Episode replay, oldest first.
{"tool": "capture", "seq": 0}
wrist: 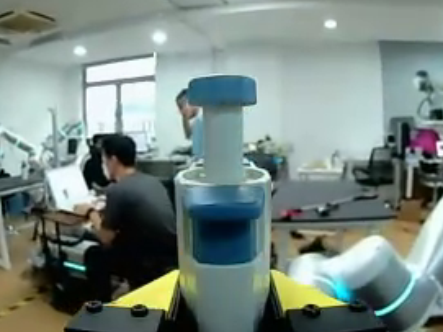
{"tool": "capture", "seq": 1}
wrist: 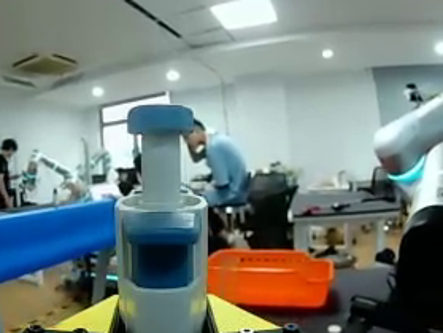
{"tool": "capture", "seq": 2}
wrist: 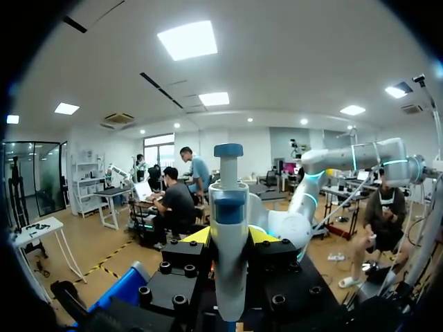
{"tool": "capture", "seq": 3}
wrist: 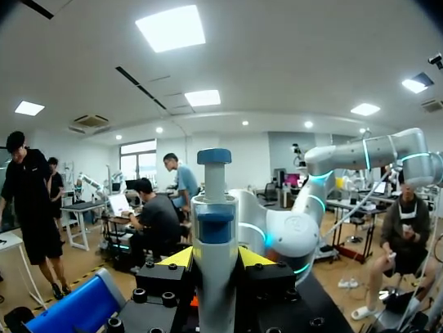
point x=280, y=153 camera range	5.40 m
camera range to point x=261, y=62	2.02 m
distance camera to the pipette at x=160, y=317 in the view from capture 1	0.09 m
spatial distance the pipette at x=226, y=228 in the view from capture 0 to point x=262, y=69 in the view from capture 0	5.32 m
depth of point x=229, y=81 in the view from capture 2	2.24 m
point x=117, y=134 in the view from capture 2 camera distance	4.22 m
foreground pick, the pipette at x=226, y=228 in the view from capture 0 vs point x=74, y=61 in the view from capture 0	The pipette at x=226, y=228 in the view from capture 0
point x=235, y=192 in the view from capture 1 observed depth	2.76 m
